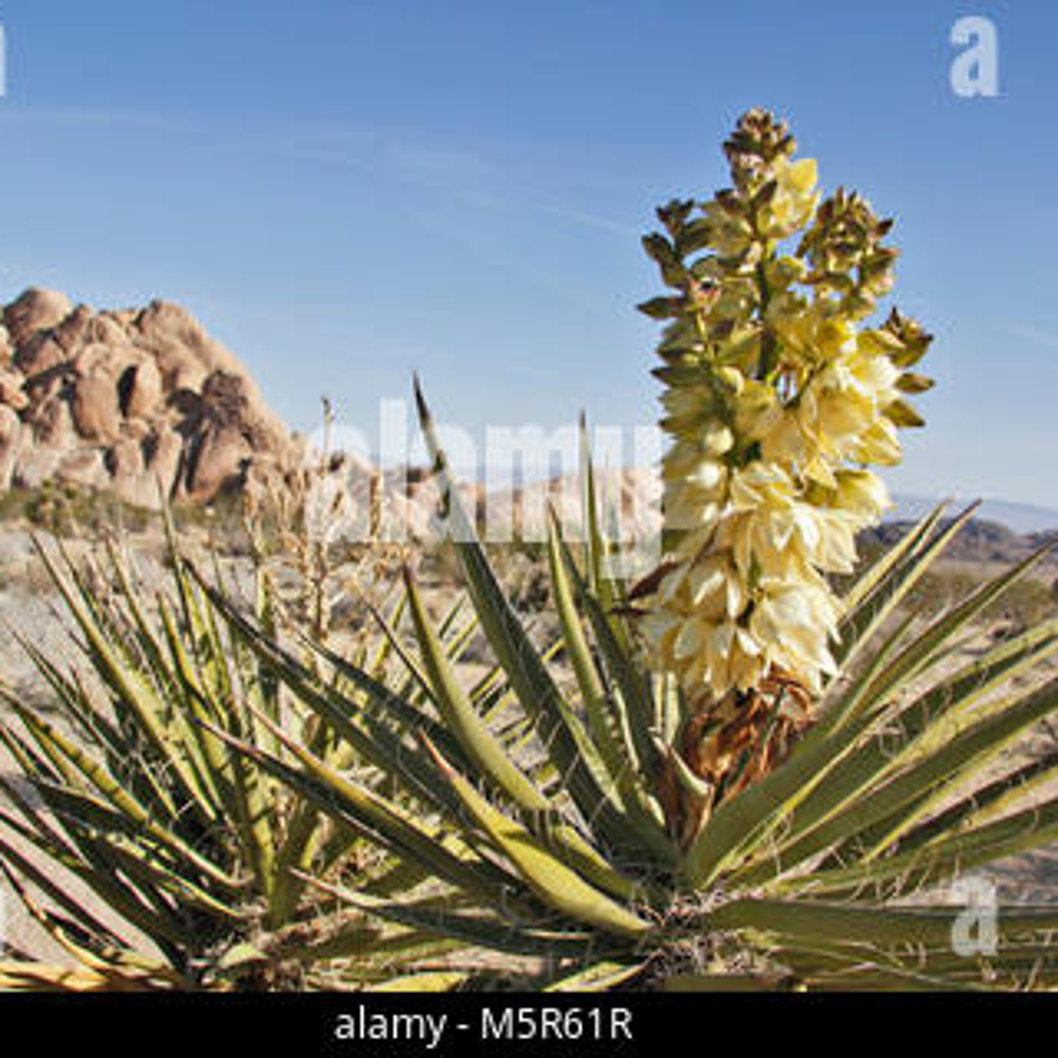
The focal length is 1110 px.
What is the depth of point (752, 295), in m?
1.133
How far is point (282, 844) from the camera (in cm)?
148.9
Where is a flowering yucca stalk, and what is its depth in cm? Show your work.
Position in the image: (768, 441)
Edge pixels: (689, 831), (781, 123)
Size in pixels = sqrt((781 - 689)^2 + (831 - 123)^2) = 714 px
Real size: about 72.5 cm
Distance = focal length * real size / size in pixels = 1110 * 72.5 / 714 = 112.7 cm
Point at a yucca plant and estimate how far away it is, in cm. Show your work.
Position in the image: (160, 808)
Edge pixels: (41, 550), (266, 986)
Size in pixels = sqrt((266 - 41)^2 + (986 - 550)^2) = 491 px
Real size: about 68.2 cm
Distance = focal length * real size / size in pixels = 1110 * 68.2 / 491 = 154.2 cm
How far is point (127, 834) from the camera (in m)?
1.501
